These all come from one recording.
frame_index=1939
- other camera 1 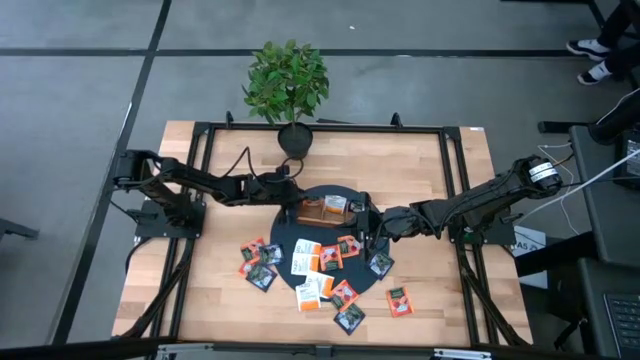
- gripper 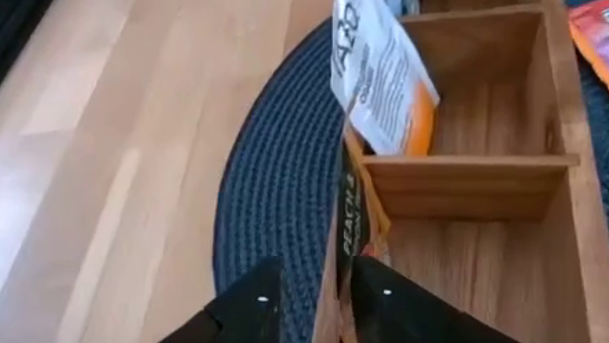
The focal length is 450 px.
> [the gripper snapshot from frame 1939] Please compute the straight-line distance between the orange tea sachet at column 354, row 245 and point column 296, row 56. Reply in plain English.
The segment joining the orange tea sachet at column 354, row 245 and point column 296, row 56 has a length of 186 millimeters.
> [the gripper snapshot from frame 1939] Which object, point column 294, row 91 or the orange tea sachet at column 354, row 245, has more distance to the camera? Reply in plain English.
In terms of distance to the camera, between point column 294, row 91 and the orange tea sachet at column 354, row 245 the larger belongs to point column 294, row 91.
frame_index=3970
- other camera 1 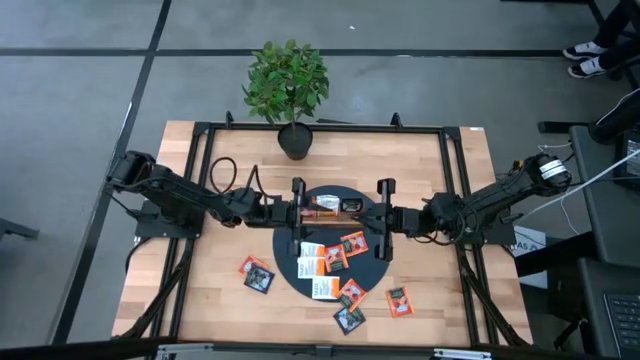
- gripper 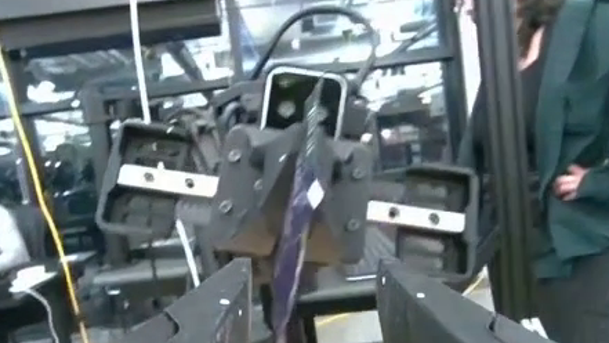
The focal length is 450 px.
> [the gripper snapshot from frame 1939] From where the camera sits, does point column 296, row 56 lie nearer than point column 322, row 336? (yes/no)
No
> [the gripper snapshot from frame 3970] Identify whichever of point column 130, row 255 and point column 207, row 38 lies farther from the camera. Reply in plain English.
As for point column 130, row 255 and point column 207, row 38, the farther away is point column 207, row 38.
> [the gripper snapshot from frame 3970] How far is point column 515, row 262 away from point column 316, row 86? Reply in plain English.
From point column 515, row 262 to point column 316, row 86 it is 410 millimeters.
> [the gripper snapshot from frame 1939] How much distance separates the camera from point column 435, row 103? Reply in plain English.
The camera sees point column 435, row 103 at a depth of 216 millimeters.
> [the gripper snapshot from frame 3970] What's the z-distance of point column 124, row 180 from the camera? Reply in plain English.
From where the picture was taken, point column 124, row 180 is about 210 millimeters away.
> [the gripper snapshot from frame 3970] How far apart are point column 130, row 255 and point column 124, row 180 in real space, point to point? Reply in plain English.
In the real scene, point column 130, row 255 and point column 124, row 180 are separated by 829 millimeters, point to point.
